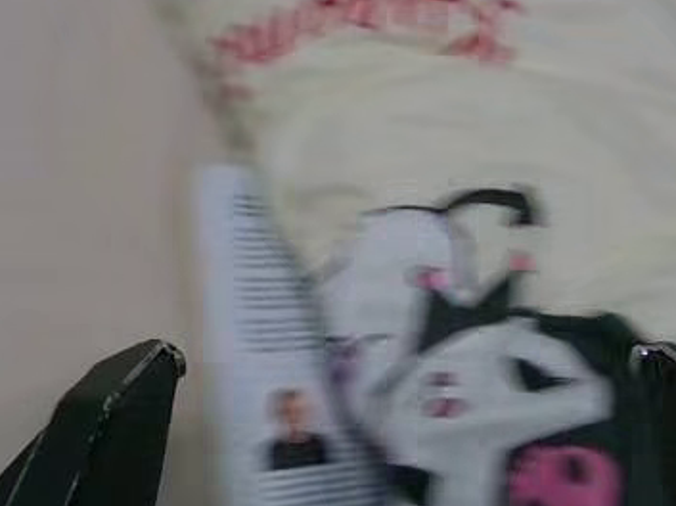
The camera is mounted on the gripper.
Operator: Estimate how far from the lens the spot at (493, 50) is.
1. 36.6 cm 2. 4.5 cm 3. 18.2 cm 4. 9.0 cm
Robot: 1
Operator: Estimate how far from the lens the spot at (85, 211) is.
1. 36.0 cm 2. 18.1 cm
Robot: 1
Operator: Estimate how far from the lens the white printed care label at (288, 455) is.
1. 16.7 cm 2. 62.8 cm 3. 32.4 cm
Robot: 3
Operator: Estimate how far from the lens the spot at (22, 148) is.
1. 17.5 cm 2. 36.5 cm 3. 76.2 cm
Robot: 2
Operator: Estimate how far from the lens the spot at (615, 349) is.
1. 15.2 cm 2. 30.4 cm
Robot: 2
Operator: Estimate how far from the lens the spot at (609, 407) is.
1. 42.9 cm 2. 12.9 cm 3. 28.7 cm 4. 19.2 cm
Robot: 3
